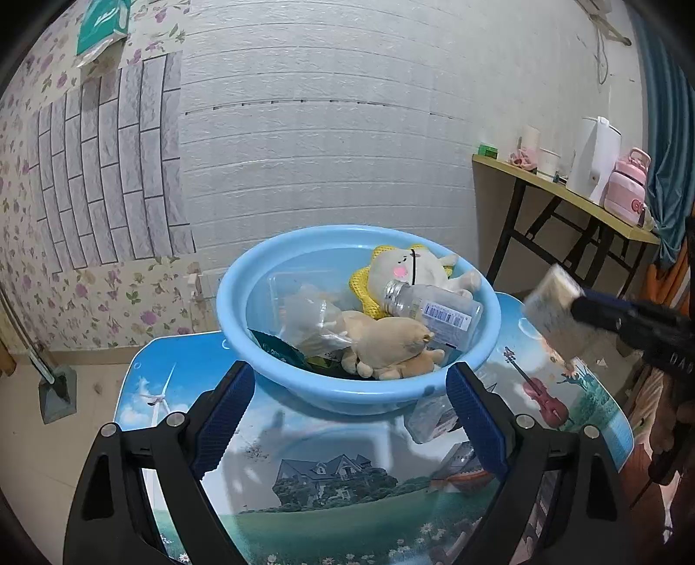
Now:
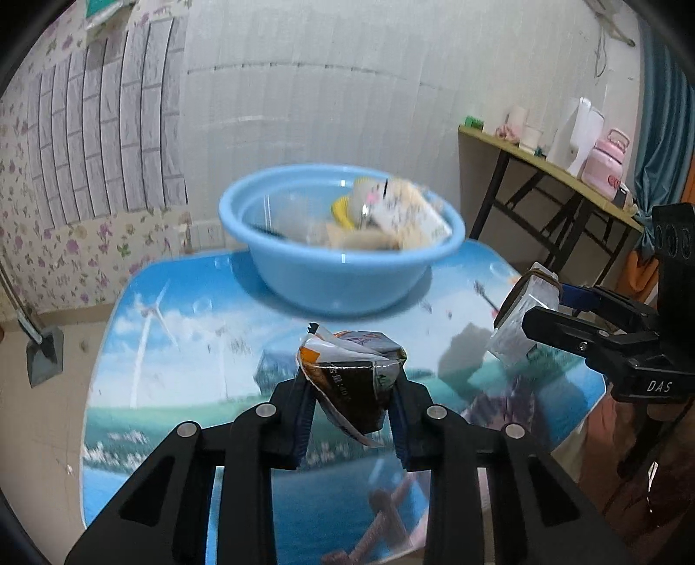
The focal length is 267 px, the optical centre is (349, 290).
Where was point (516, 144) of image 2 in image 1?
[532, 171]
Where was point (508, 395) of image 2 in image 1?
hidden
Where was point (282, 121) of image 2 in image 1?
[288, 163]
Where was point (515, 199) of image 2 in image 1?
[534, 228]
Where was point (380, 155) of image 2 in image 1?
[394, 193]
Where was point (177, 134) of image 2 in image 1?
[179, 180]
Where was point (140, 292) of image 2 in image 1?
[146, 378]
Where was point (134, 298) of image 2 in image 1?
[139, 385]
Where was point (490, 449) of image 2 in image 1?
on the gripper
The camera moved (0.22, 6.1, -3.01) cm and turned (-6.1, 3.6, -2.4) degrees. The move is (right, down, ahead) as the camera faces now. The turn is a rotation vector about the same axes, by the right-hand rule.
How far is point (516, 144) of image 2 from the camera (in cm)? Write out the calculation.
Match in image 1: (532, 171)
Lens distortion: too large to triangulate
Estimated depth: about 65.5 cm
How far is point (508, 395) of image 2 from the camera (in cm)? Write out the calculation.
Match in image 1: hidden, so can't triangulate
Estimated depth: about 20.8 cm
